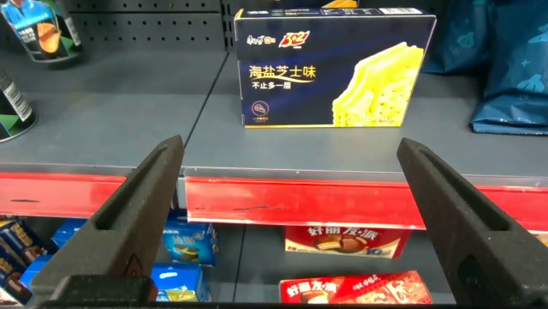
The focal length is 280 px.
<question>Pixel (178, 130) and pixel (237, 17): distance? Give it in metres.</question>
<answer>My estimate is 0.125 metres.</answer>
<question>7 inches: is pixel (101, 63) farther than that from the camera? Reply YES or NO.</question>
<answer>YES</answer>
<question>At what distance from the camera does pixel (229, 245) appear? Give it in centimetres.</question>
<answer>About 64.0 centimetres from the camera.</answer>
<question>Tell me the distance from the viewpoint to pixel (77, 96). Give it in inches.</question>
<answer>It's about 13.7 inches away.</answer>
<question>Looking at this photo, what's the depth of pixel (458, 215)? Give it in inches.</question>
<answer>That's 3.3 inches.</answer>
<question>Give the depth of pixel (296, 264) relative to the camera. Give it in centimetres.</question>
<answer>Estimated at 60.5 centimetres.</answer>
